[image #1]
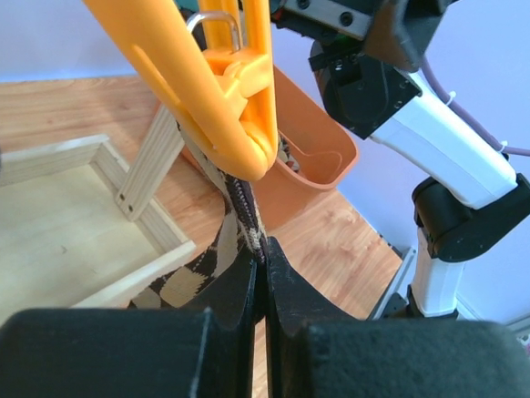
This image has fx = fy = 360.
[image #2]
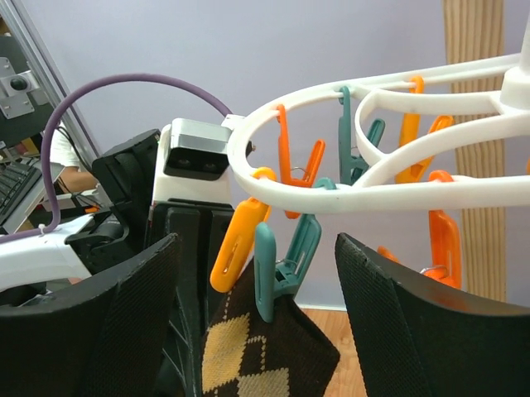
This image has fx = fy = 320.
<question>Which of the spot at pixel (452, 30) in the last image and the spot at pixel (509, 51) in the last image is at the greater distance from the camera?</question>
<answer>My answer is the spot at pixel (509, 51) in the last image.</answer>
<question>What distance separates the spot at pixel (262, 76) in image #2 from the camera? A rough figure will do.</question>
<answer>About 50 centimeters from the camera.</answer>
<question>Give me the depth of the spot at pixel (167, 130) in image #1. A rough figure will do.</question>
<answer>The spot at pixel (167, 130) in image #1 sits about 43 centimeters away.</answer>
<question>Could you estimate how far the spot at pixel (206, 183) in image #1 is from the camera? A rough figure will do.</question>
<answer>Its depth is about 69 centimeters.</answer>
